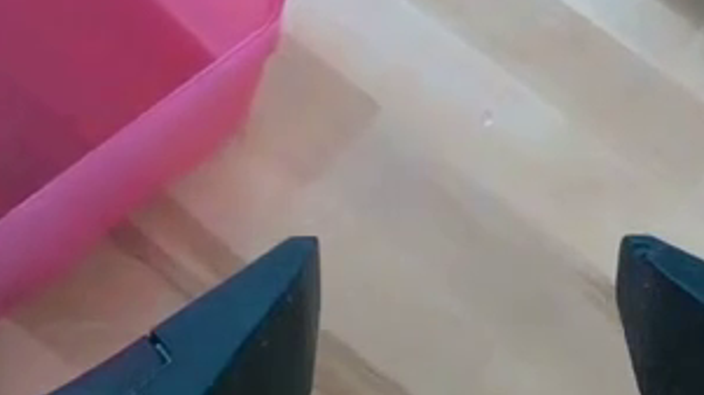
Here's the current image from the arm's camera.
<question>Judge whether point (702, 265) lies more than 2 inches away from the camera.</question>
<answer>yes</answer>
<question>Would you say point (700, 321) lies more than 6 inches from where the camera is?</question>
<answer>no</answer>
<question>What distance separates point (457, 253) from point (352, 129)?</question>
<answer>A straight line from point (457, 253) to point (352, 129) would be 2.3 inches long.</answer>
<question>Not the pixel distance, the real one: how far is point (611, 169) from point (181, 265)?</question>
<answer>The distance from point (611, 169) to point (181, 265) is 6.2 inches.</answer>
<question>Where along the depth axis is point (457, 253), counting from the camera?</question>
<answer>Point (457, 253) is at a depth of 10.4 inches.</answer>
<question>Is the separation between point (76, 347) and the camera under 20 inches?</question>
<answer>yes</answer>
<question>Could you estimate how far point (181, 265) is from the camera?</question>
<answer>As far as I can tell, point (181, 265) is 10.0 inches from the camera.</answer>
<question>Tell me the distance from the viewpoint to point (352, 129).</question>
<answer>In camera coordinates, point (352, 129) has a depth of 10.9 inches.</answer>
